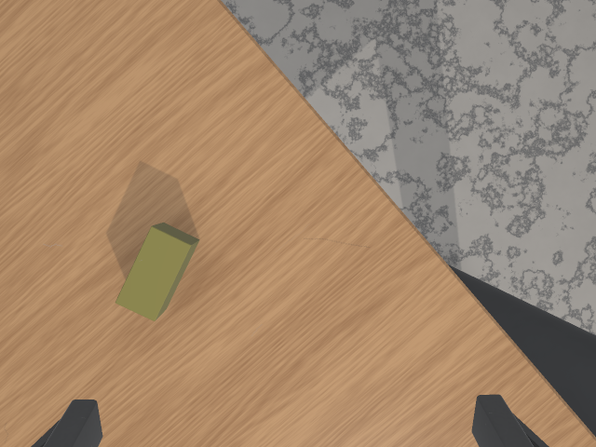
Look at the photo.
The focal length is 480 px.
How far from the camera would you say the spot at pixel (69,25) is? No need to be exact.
In this image, the depth of the spot at pixel (69,25) is roughly 27 centimeters.
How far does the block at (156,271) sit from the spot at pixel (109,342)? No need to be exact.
In the real scene, the spot at pixel (109,342) and the block at (156,271) are separated by 7 centimeters, point to point.
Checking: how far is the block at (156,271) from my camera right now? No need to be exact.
The block at (156,271) sits 26 centimeters from the camera.
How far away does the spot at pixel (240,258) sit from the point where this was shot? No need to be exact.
In this image, the depth of the spot at pixel (240,258) is roughly 29 centimeters.
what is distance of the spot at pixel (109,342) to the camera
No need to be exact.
The z-distance from the camera to the spot at pixel (109,342) is 29 centimeters.
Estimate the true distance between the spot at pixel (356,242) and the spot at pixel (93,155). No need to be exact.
From the spot at pixel (356,242) to the spot at pixel (93,155) it is 16 centimeters.
